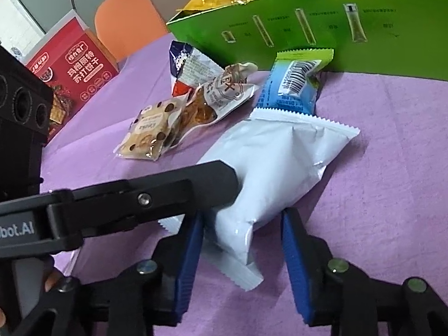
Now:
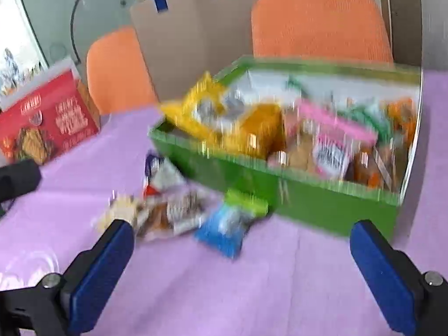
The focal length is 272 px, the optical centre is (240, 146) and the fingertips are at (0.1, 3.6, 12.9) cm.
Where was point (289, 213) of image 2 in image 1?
[364, 66]
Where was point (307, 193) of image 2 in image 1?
[388, 3]
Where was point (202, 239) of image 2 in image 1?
[260, 110]
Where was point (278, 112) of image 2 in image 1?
out of view
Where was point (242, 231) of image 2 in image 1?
[311, 91]
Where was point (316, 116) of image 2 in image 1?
out of view
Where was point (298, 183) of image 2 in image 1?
out of view
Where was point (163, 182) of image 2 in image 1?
[195, 74]
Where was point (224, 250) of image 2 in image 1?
[294, 112]
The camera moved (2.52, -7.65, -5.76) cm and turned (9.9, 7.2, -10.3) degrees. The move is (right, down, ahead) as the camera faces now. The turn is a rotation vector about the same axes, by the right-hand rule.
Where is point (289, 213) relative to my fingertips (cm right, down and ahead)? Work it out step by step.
Match in image 1: (364, 66)
Lens distortion: too large to triangulate
Estimated depth ≈ 23.6 cm
Right of the camera ≈ 4.4 cm
Down from the camera ≈ 6.0 cm
Offset = (right, down, depth) - fingertips = (4.4, 6.0, 23.6) - (0.1, 3.6, 12.9) = (4.3, 2.4, 10.7) cm
If I closed now, would that point be between the fingertips? no
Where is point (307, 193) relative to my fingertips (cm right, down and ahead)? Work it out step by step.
Match in image 1: (388, 3)
Lens distortion: too large to triangulate
Estimated depth ≈ 20.0 cm
Right of the camera ≈ 5.1 cm
Down from the camera ≈ 3.5 cm
Offset = (right, down, depth) - fingertips = (5.1, 3.5, 20.0) - (0.1, 3.6, 12.9) = (5.0, -0.1, 7.1) cm
If I closed now, would that point be between the fingertips? no
